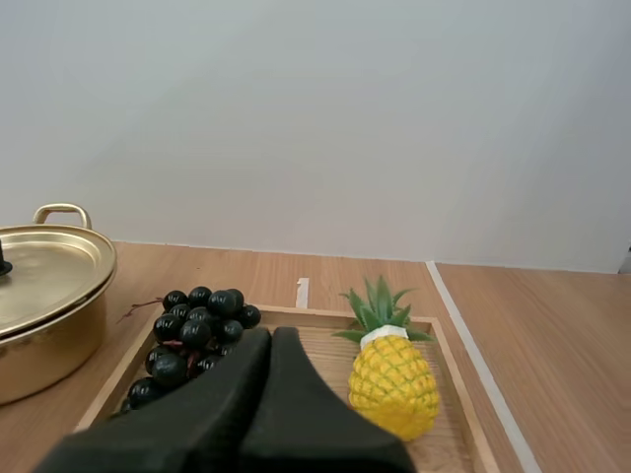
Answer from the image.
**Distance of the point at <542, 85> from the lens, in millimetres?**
Around 407 mm

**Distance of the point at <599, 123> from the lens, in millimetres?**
Around 424 mm

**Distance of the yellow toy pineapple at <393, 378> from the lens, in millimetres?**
Around 238 mm

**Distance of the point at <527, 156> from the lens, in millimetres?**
Around 444 mm

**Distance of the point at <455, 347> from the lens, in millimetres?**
Around 365 mm

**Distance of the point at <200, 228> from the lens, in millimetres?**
Around 500 mm

